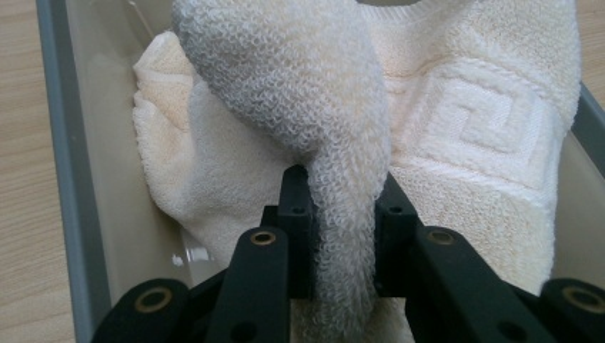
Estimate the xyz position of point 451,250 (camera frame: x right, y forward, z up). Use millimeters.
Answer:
(32, 67, -17)

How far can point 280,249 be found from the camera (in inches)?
2.66

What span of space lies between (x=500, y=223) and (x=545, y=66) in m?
0.058

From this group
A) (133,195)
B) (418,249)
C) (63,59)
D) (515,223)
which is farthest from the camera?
(133,195)

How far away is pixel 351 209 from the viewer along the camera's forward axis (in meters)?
0.082

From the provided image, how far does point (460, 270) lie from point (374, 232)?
24 millimetres

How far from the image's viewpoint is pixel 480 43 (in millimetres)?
108

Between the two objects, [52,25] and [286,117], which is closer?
[286,117]

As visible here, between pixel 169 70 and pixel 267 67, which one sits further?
pixel 169 70

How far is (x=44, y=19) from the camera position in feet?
0.371

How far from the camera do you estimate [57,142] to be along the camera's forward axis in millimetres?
97

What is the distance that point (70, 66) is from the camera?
11.4 cm

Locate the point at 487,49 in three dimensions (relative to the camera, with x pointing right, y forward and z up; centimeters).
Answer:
(6.4, 10.7, 4.3)

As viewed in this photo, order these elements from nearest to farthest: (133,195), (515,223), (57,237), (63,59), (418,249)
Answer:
1. (418,249)
2. (515,223)
3. (63,59)
4. (133,195)
5. (57,237)

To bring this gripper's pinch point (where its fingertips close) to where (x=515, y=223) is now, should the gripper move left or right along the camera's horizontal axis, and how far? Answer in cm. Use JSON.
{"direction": "right", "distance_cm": 5.3}

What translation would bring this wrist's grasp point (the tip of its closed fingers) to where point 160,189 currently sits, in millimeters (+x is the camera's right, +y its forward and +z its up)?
(-73, 25, 0)

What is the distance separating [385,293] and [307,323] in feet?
0.075

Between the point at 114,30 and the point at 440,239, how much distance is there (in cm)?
19.6

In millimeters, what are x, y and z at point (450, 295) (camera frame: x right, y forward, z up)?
(26, 55, -22)

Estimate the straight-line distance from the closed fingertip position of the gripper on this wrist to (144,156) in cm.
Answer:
9.5

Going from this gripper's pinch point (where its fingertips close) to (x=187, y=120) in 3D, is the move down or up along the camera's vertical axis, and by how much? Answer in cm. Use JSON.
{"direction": "up", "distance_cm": 3.4}

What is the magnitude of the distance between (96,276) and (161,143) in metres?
0.077

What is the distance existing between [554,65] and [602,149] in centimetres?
4.8

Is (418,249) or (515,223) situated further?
(515,223)

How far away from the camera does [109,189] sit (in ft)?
0.370

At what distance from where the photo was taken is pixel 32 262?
0.169m

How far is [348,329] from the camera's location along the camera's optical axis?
82 mm
